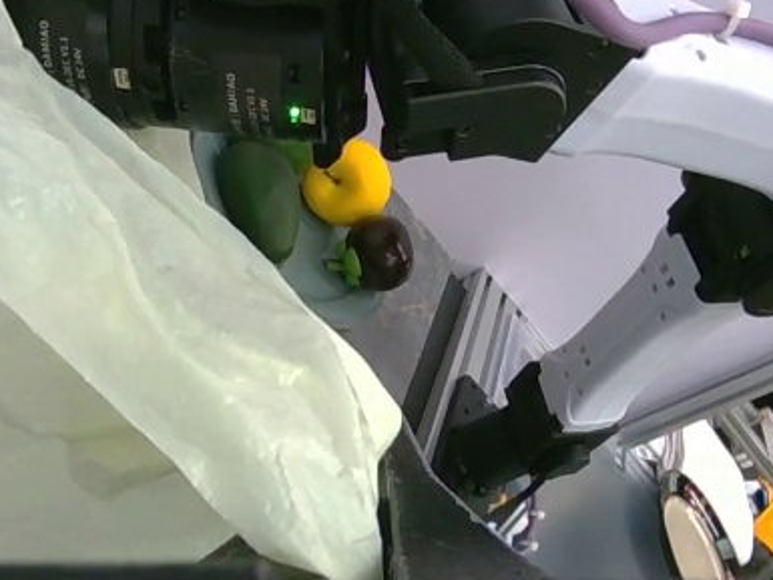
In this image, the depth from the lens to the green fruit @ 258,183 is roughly 59.0 cm.
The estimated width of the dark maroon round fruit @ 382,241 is 4.7 cm.
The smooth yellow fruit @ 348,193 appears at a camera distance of 68.1 cm.
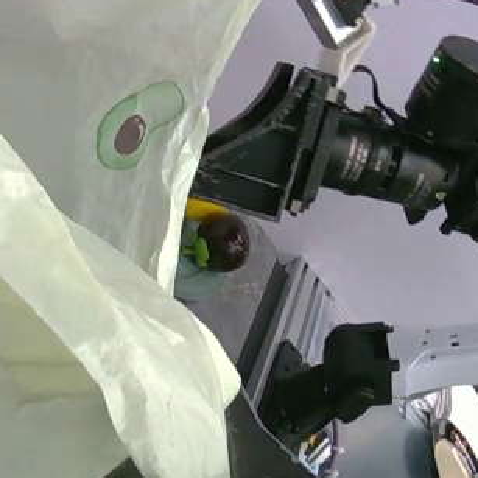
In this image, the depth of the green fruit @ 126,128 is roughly 15.2 cm.
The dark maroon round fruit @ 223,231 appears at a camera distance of 67.3 cm.
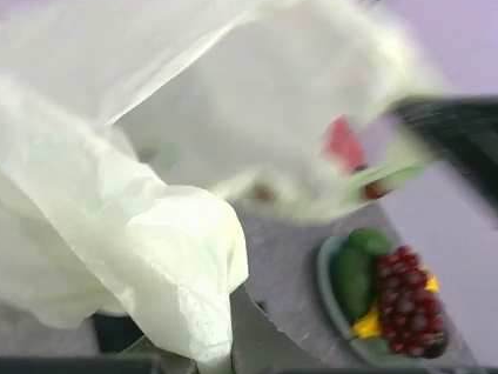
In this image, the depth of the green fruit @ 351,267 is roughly 62.3 cm.
